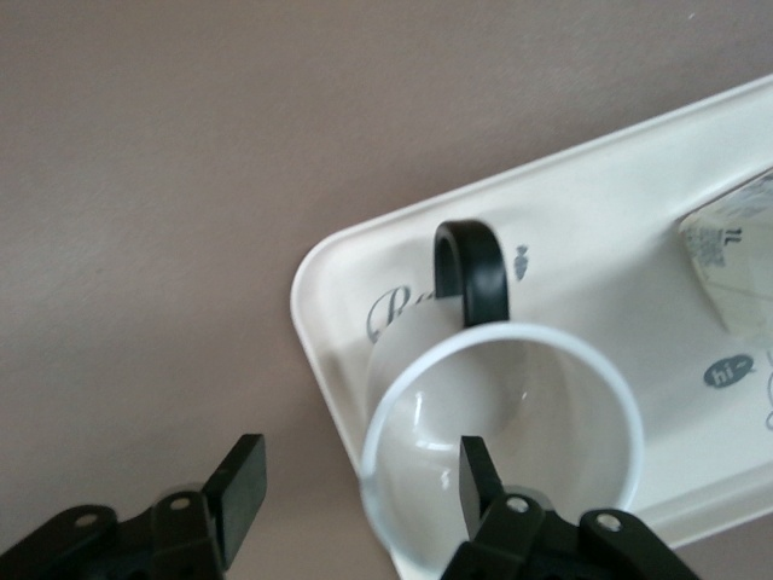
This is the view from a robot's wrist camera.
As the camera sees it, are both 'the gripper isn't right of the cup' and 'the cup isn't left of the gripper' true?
yes
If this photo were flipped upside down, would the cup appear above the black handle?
yes
